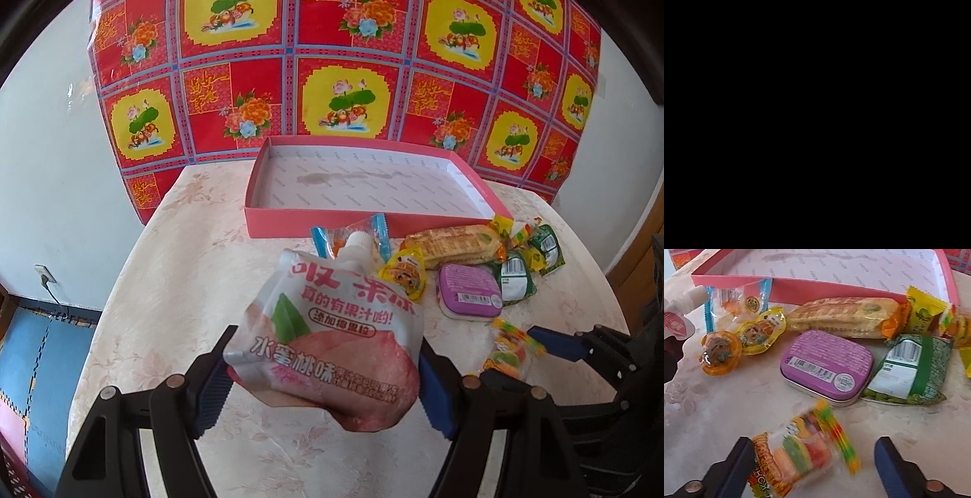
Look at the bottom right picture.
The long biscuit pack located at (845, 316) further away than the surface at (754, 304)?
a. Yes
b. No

b.

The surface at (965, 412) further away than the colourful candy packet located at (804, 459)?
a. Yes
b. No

a.

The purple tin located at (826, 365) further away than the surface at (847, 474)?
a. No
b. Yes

b.

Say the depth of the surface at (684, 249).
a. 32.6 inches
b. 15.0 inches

b.

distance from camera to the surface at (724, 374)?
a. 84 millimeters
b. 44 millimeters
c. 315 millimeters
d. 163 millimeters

d.

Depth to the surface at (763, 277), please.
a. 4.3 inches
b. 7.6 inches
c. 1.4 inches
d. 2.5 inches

b.

